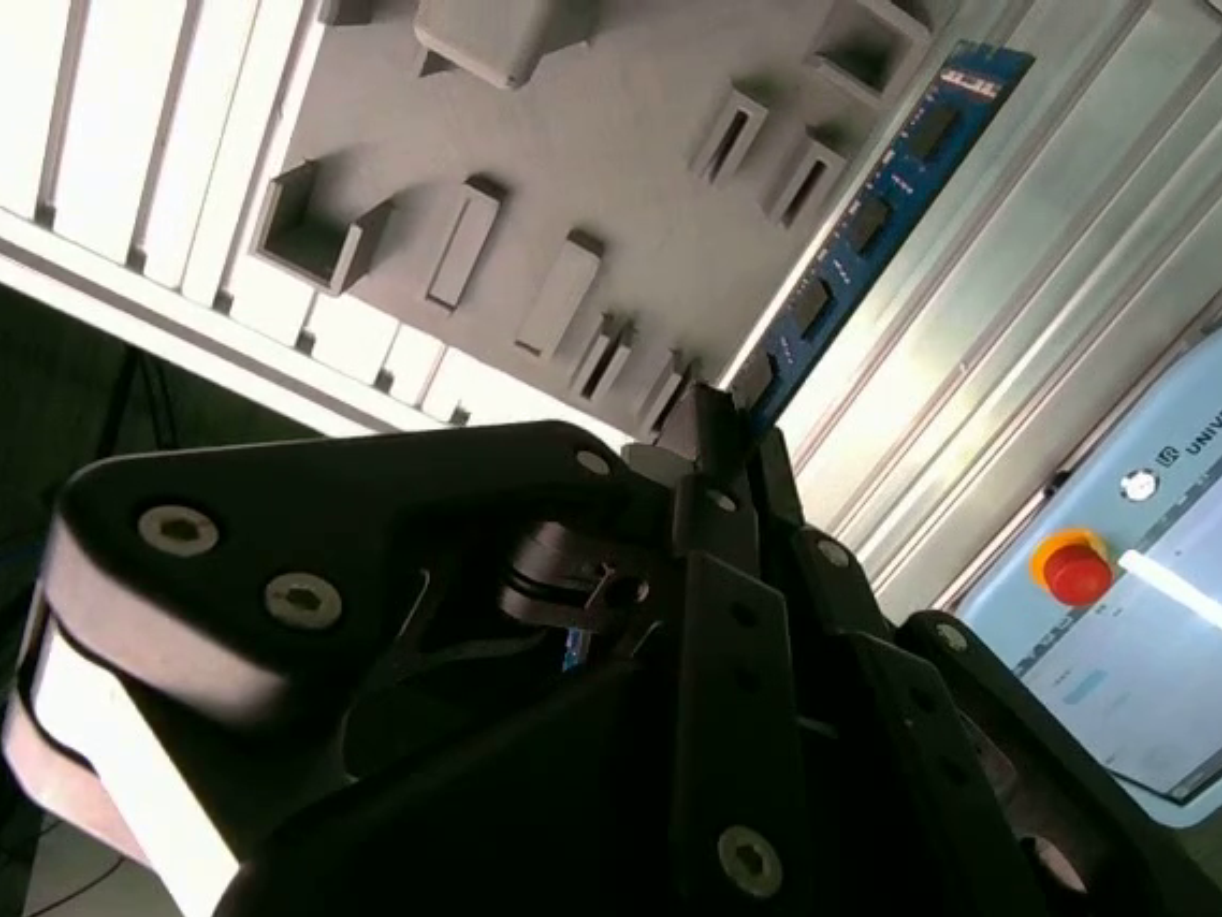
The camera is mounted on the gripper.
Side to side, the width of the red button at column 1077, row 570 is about three centimetres.
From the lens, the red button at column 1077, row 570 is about forty centimetres away.
